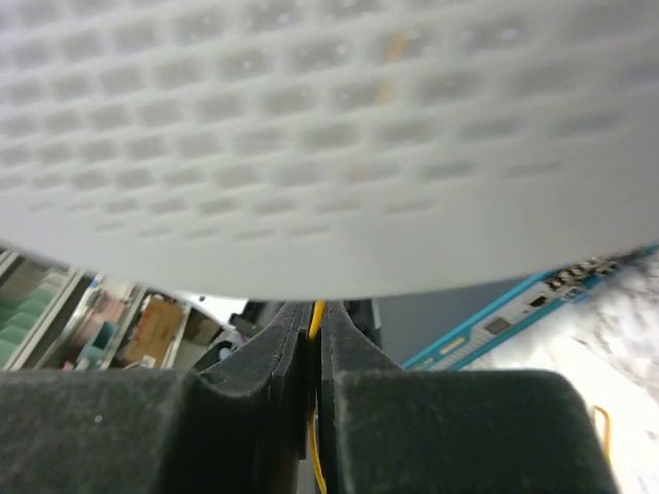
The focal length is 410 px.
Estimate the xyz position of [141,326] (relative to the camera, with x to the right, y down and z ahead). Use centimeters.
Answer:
(-108.3, 44.1, 228.3)

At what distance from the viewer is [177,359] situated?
2.423 metres

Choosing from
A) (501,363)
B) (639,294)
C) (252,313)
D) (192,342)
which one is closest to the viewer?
(639,294)

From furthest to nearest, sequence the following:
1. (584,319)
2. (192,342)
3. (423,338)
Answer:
(192,342), (423,338), (584,319)

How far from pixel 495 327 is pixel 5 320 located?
2.511 m

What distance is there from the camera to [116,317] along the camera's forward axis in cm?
229.6

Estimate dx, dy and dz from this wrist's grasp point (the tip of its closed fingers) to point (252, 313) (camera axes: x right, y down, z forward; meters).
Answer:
(-0.072, 0.043, 0.248)

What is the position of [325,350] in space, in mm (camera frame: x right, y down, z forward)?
(-1, 23, 91)

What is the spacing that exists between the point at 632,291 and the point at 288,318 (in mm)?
255

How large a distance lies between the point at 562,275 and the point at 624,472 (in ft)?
0.382

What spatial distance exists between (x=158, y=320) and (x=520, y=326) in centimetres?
237.8

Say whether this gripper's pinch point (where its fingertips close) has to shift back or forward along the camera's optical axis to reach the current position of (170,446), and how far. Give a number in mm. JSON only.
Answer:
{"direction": "back", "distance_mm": 116}

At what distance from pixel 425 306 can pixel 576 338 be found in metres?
0.117

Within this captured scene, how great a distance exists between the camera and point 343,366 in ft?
0.261

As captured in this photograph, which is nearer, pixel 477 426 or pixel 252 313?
pixel 477 426

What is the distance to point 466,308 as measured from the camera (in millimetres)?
313

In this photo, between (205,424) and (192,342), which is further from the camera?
(192,342)

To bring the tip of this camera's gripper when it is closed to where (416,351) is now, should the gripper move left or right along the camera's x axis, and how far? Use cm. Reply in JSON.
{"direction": "right", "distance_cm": 7.6}

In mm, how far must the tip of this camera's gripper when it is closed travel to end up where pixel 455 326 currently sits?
199

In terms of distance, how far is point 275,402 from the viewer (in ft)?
0.216

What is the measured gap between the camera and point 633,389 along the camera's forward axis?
234 mm

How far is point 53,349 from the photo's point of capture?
205.4 centimetres

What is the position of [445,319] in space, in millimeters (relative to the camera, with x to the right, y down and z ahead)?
(92, 57, 327)

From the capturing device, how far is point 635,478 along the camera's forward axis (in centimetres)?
21.5

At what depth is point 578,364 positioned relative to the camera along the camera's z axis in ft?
0.873

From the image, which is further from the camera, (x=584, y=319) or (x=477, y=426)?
(x=584, y=319)
